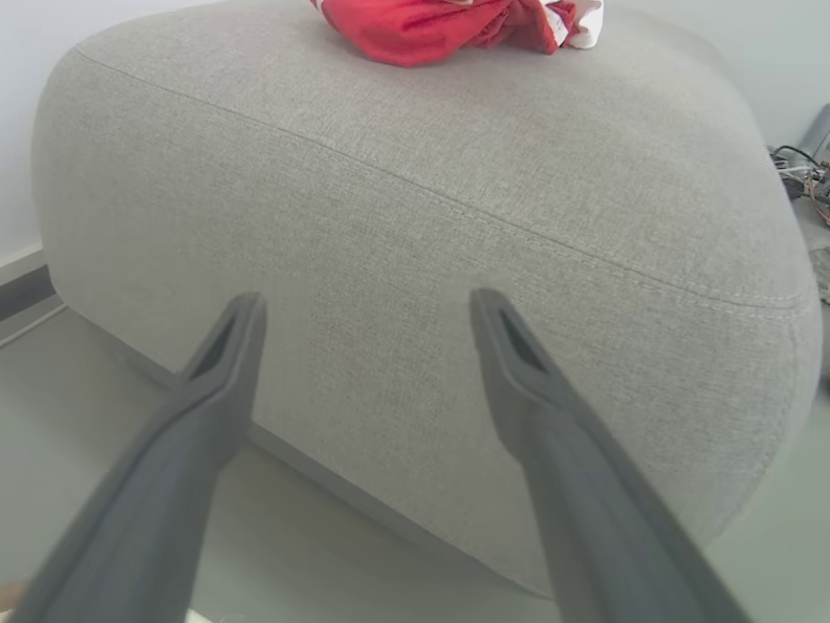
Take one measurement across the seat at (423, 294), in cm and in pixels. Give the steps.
Actual size ≈ 54.1 cm
Edges: (50, 272), (822, 318)
Apparent size = √((822 − 50)² + (318 − 272)²) = 773 px
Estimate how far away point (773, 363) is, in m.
0.238
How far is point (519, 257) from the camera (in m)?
0.257
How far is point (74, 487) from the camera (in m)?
0.439
